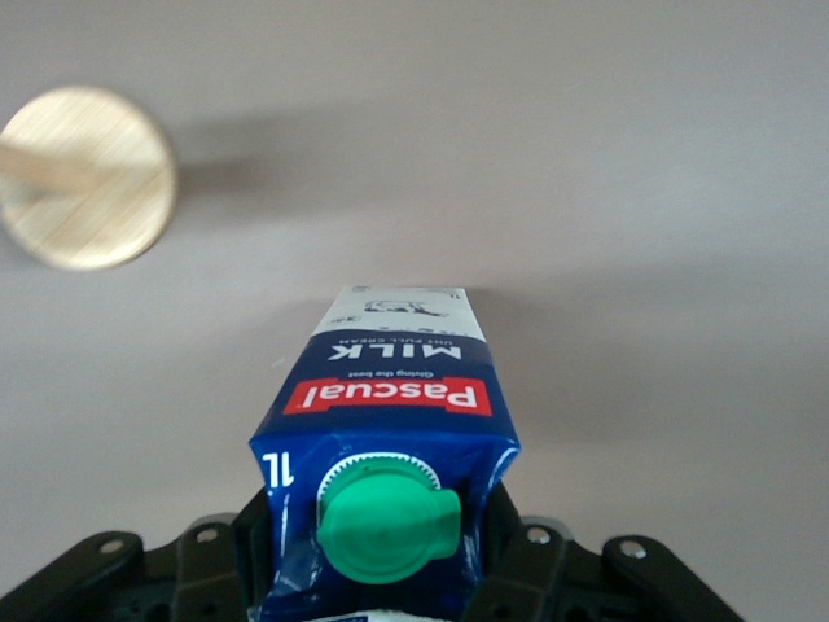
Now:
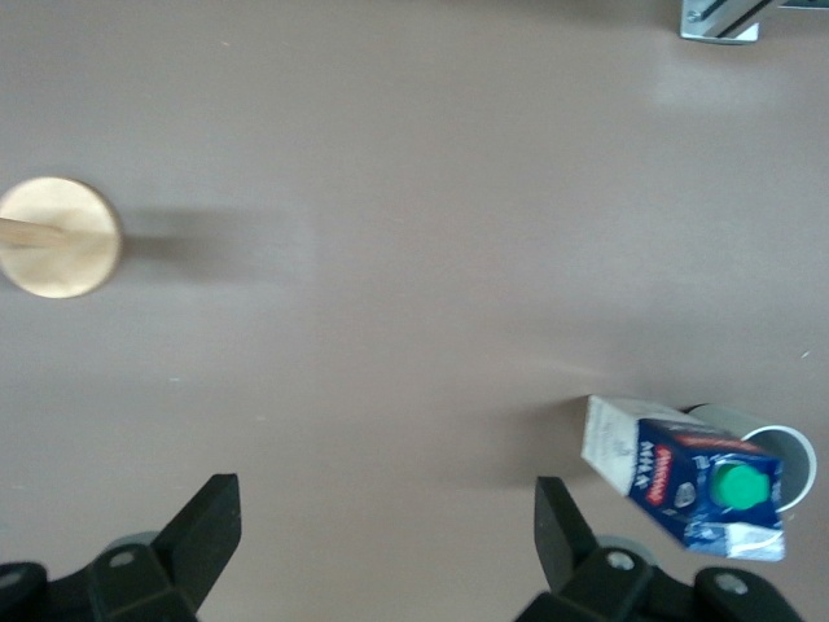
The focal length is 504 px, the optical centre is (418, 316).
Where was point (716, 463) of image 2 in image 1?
out of view
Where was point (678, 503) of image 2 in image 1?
out of view
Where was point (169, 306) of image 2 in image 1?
[255, 257]
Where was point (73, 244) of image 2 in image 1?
[109, 184]
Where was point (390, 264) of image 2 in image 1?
[563, 153]
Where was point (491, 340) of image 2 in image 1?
[717, 243]
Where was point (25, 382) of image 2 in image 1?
[74, 391]
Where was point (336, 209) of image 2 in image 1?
[476, 82]
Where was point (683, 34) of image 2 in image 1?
out of view
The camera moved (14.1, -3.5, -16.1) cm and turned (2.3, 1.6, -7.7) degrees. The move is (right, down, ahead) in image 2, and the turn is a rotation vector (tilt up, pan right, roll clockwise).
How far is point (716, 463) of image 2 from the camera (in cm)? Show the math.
Match in image 1: out of view, so can't triangulate
Depth by eye ≈ 35.6 cm
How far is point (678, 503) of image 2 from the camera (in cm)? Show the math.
Match in image 1: out of view, so can't triangulate
Depth by eye ≈ 37.1 cm
